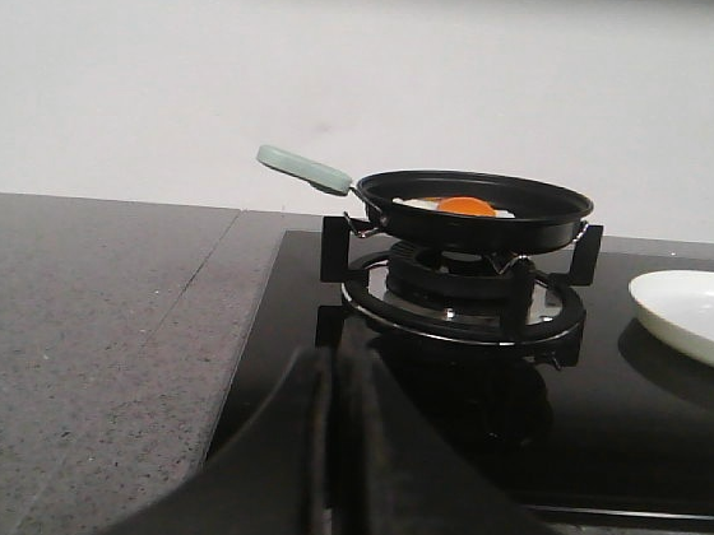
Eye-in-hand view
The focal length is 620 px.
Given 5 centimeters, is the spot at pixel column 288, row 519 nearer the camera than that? No.
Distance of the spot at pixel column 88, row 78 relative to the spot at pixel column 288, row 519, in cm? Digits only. 72.1
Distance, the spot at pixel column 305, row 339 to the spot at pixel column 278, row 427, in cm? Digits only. 31.1
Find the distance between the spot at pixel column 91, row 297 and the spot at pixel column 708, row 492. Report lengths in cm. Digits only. 38.7
